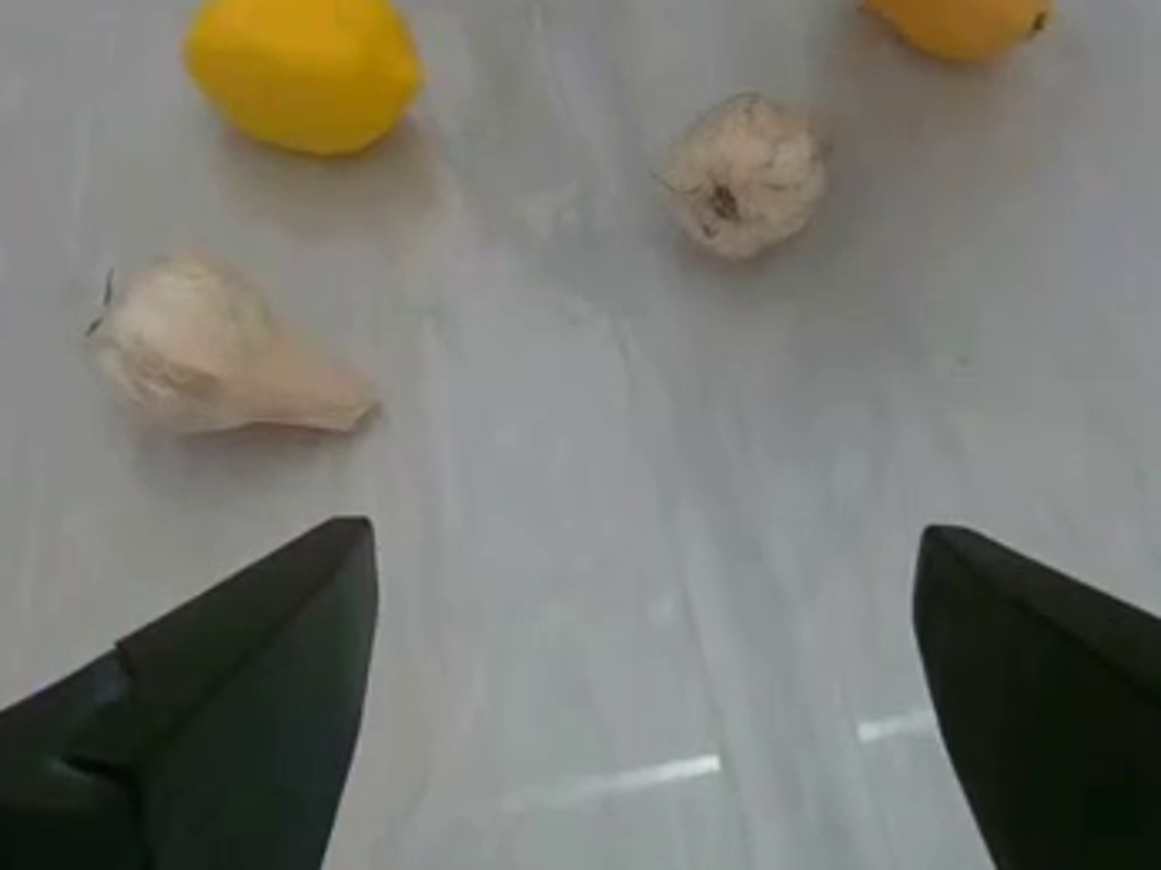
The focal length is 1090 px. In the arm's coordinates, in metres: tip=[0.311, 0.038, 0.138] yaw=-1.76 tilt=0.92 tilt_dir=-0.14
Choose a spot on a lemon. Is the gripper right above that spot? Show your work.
Lemon: at (299, 45)
Spot straight below the gripper: (650, 820)
Gap right in the image ≈ -0.086 m
Gap up in the image ≈ 0.186 m
Image right, in the arm's axes = (cos(yaw), sin(yaw)) = (cos(-1.76), sin(-1.76)) = (-0.188, -0.982)
Image up, in the arm's axes = (-sin(yaw), cos(yaw)) = (0.982, -0.188)
Move = gap right * image right + gap up * image up = -0.086 * (-0.188, -0.982) + 0.186 * (0.982, -0.188) = (0.199, 0.049) m
New position = tip + move = (0.311, 0.038) + (0.199, 0.049) = (0.510, 0.087) m
Distance to move = sqrt(0.199^2 + 0.049^2) = 0.205 m
Lined up (within 0.02 m)? 0.205 >= 0.02, so no
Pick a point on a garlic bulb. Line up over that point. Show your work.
Garlic bulb: at (744, 172)
Spot straight below the gripper: (650, 820)
Gap right in the image ≈ 0.029 m
Gap up in the image ≈ 0.146 m
Image right, in the arm's axes = (cos(yaw), sin(yaw)) = (cos(-1.76), sin(-1.76)) = (-0.188, -0.982)
Image up, in the arm's axes = (-sin(yaw), cos(yaw)) = (0.982, -0.188)
Move = gap right * image right + gap up * image up = 0.029 * (-0.188, -0.982) + 0.146 * (0.982, -0.188) = (0.138, -0.056) m
New position = tip + move = (0.311, 0.038) + (0.138, -0.056) = (0.449, -0.018) m
Distance to move = sqrt(0.138^2 + (-0.056)^2) = 0.149 m
Lined up to begin with (within 0.02 m)? 0.149 >= 0.02, so no
